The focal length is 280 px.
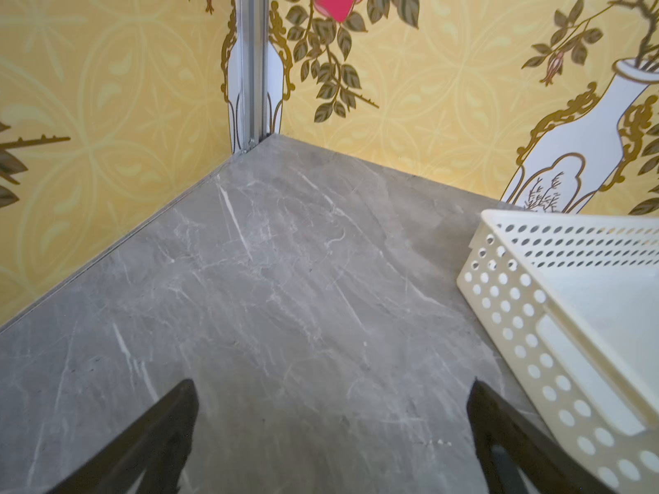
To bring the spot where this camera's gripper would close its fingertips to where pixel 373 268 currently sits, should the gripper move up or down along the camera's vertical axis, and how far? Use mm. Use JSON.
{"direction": "up", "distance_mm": 27}

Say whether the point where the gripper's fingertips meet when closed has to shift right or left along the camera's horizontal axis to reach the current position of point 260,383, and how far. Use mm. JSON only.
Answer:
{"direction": "left", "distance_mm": 48}

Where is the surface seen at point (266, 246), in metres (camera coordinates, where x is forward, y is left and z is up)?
(0.293, 0.067, 0.001)

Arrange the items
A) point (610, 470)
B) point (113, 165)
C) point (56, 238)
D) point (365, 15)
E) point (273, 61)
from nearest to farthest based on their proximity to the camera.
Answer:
1. point (610, 470)
2. point (56, 238)
3. point (113, 165)
4. point (365, 15)
5. point (273, 61)

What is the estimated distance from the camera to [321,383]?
201mm

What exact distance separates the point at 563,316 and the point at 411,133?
37.7 cm

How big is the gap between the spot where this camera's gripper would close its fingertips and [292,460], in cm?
10.2

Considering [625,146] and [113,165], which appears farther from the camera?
[625,146]

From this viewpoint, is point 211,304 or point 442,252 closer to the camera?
point 211,304

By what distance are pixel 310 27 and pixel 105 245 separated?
41.1cm

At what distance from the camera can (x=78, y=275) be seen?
0.23m

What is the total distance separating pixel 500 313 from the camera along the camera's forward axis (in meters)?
0.24

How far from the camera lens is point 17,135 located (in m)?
0.20

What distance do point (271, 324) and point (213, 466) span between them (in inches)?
3.59

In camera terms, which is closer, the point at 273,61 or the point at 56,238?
the point at 56,238

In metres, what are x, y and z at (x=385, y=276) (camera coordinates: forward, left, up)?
(0.288, -0.058, -0.028)

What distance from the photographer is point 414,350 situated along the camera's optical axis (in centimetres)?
23.1

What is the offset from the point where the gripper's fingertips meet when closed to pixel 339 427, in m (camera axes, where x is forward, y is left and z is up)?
(0.087, -0.007, -0.062)

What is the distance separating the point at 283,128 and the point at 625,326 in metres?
0.55

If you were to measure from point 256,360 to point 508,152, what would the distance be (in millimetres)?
490

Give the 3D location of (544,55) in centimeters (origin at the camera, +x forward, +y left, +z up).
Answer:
(38.1, -30.1, 25.1)

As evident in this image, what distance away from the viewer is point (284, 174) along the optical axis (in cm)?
41.2

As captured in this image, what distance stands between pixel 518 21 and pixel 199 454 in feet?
1.83

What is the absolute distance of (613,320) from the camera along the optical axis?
0.965 feet

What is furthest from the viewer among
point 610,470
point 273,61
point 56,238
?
point 273,61

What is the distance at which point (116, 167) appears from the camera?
0.29 meters

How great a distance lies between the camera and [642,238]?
0.31 m
